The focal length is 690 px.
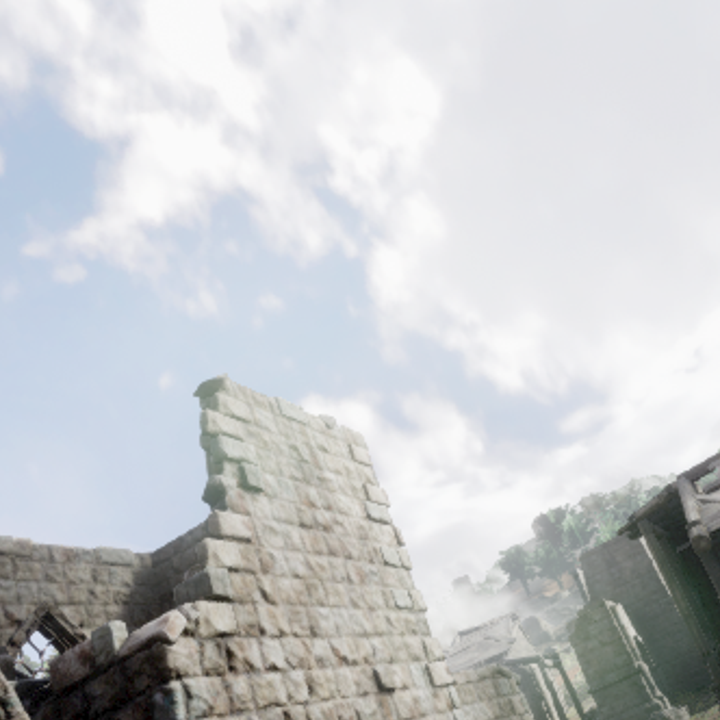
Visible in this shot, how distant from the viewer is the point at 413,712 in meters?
10.1

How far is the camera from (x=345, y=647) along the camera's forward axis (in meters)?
9.65

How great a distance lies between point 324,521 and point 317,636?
211 centimetres

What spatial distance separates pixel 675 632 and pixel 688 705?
5.03 meters

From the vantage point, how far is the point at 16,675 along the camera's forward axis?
8.74 m

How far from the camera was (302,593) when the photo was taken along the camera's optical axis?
9.56 metres

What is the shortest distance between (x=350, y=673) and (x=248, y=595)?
1995mm

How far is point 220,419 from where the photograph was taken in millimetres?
10222

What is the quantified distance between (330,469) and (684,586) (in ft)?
65.7

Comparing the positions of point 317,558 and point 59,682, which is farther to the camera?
point 317,558

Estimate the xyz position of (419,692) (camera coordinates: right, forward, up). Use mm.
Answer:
(960, 10495, -5224)

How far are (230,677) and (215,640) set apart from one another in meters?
0.43

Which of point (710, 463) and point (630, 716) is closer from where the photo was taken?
point (710, 463)

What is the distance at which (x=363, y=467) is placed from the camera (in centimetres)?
1331

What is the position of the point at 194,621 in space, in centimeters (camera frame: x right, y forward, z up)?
(-177, 773, -290)

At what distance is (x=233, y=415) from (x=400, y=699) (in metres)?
4.86

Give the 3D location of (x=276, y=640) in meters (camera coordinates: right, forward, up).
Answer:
(-0.99, 8.59, -3.52)

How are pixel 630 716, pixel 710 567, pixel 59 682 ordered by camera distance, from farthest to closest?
pixel 630 716 > pixel 710 567 > pixel 59 682

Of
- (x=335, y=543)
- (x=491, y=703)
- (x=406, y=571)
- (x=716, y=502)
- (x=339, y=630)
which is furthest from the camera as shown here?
(x=716, y=502)

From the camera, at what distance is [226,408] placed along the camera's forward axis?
414 inches

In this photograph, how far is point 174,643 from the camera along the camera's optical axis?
733 centimetres

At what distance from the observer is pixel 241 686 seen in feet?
25.4

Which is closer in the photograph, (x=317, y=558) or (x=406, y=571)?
(x=317, y=558)
